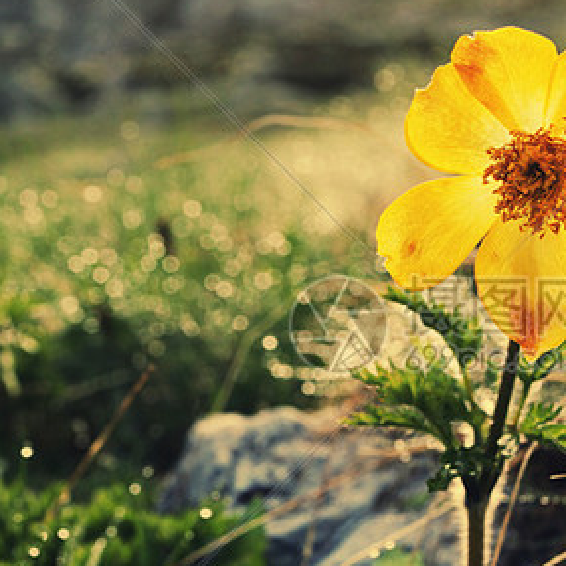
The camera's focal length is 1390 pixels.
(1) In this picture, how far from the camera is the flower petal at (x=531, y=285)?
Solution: 21.0 cm.
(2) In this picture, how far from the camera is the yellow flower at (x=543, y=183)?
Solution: 21.0 cm.
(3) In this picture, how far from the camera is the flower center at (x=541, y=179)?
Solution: 21.1 cm.
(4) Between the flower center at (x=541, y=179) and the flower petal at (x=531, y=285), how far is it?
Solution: 1.6 cm.
